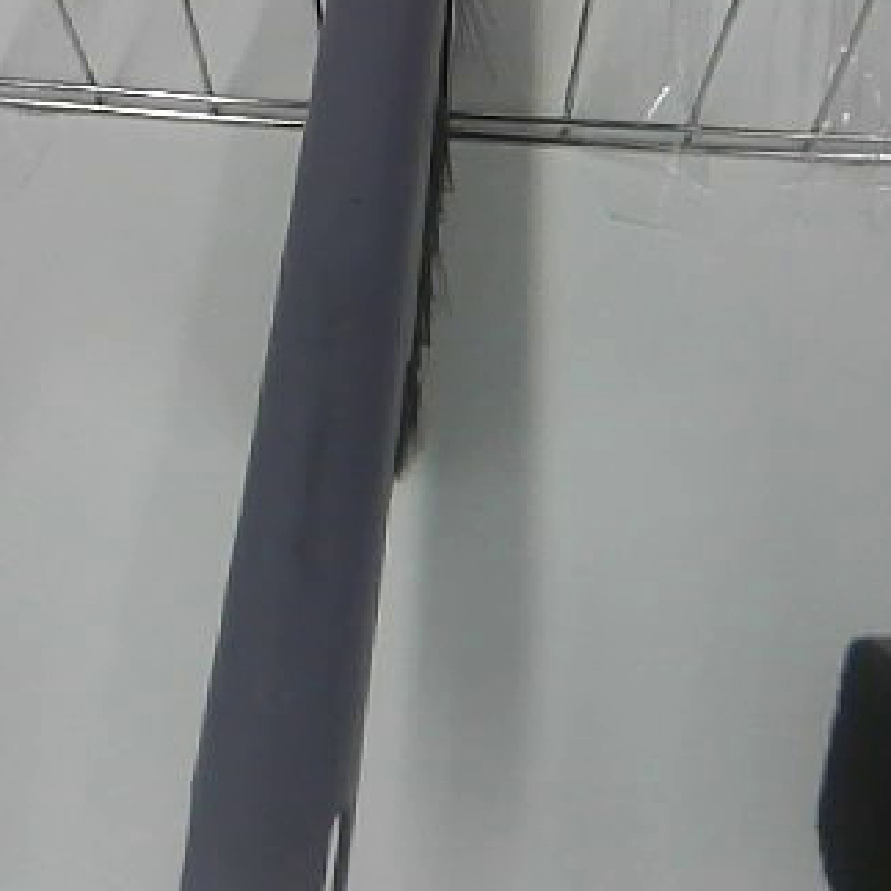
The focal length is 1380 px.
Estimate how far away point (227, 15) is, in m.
0.447
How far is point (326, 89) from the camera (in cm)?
29.5
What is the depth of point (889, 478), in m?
0.390
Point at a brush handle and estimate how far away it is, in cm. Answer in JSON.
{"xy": [274, 784], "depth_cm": 23.1}
